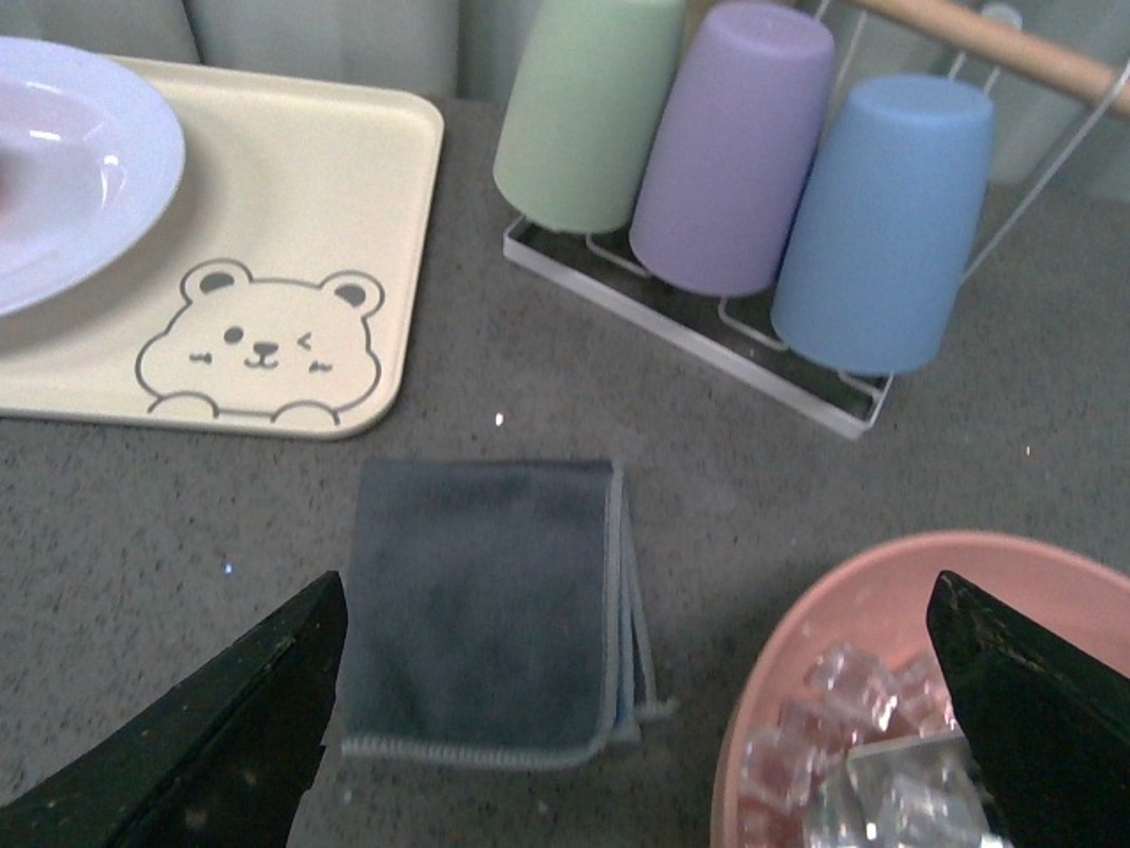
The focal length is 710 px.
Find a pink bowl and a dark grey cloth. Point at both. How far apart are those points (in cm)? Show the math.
Pink bowl: pixel (869, 601), depth ≈ 25.5 cm
Dark grey cloth: pixel (497, 640), depth ≈ 28.4 cm
Difference across the image ≈ 14.0 cm
Depth difference = 28.4 - 25.5 = 2.9 cm
Total distance = sqrt(difference across the image^2 + depth difference^2) = sqrt(14.0^2 + 2.9^2) = 14.3 cm
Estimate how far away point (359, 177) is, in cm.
43.7
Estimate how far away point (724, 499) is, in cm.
34.4
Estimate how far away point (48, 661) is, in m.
0.267
